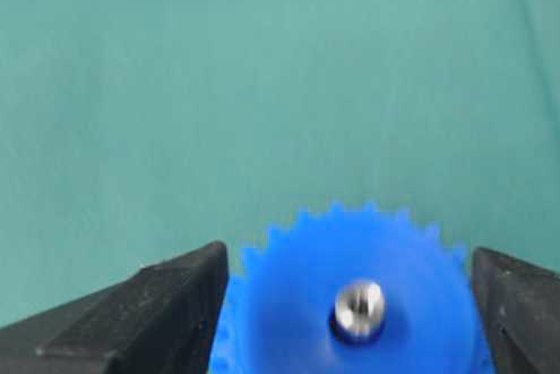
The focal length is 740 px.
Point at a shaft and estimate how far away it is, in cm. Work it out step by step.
Pixel: (360, 305)
Opposite edges: (356, 343), (362, 280)
Size in the image = sqrt((362 - 356)^2 + (343 - 280)^2) = 63 px
True size: about 1.5 cm
Depth = focal length * true size / size in the image = 740 * 1.5 / 63 = 17.6 cm
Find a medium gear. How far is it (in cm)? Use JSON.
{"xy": [351, 355], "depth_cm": 17.5}
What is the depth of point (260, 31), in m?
0.269
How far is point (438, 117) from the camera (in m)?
0.255
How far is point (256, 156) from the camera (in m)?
0.247
